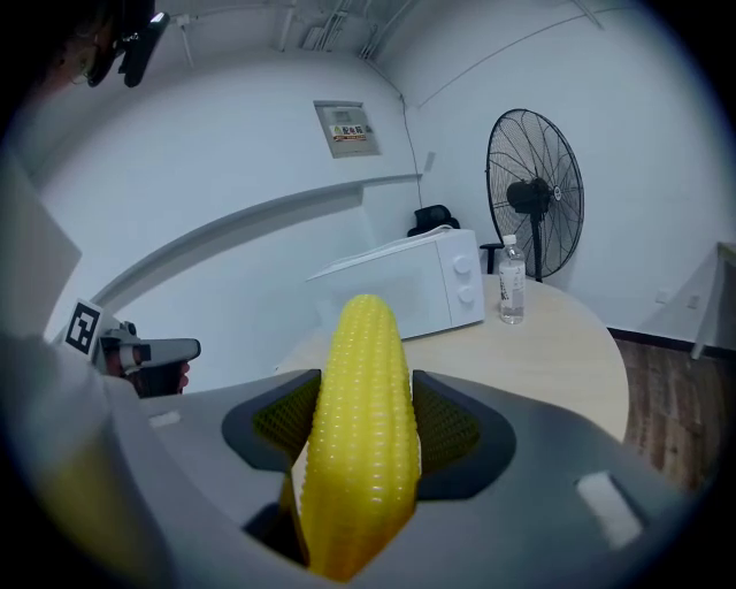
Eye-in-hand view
Depth-wise, which is further back, point x=291, y=146 or point x=495, y=266? -> Point x=495, y=266.
Of point x=257, y=354 and point x=404, y=150, which is a longer way from the camera? -> Point x=404, y=150.
From the camera, how far is point x=297, y=134? A rough figure will do. -> Approx. 36 inches.
How much distance separates the camera from point x=388, y=169? A rough figure will do. -> Approx. 49 inches.
Where along the depth axis is point x=346, y=166, counting from the camera? A rough figure will do. -> Approx. 43 inches.
Find the real distance, not the image one, between point x=495, y=266 and point x=346, y=166. A rough figure will do. -> Approx. 53 inches.
Give an estimate of the distance between point x=388, y=169 and point x=297, y=134. A rough figure will do. -> Approx. 29 inches.
